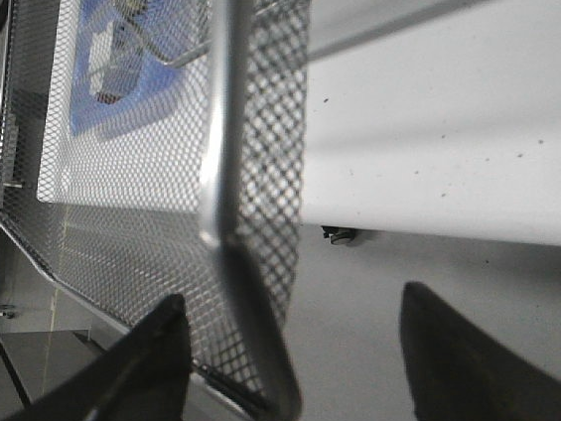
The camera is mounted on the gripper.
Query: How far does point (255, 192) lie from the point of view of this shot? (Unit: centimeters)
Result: 18.0cm
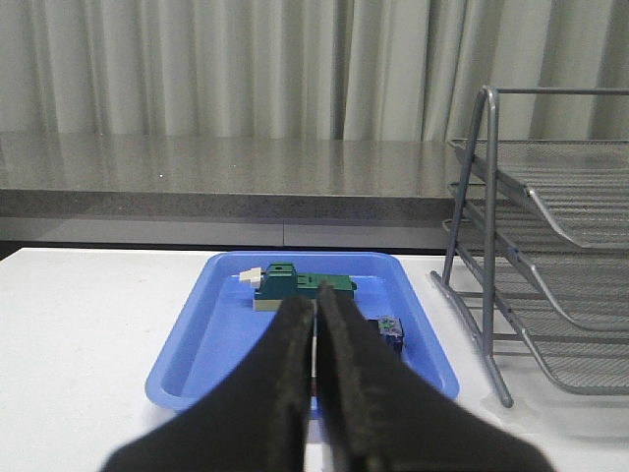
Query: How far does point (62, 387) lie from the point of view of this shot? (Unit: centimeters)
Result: 44.5cm
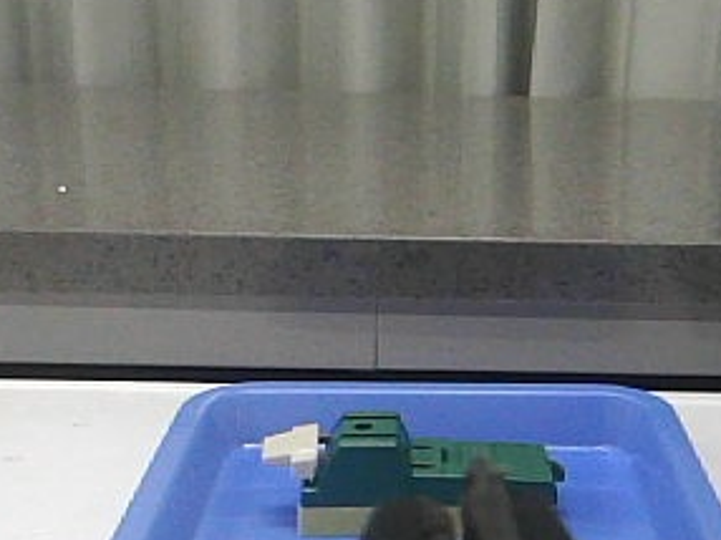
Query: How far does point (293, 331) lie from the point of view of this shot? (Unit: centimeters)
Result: 77.1cm
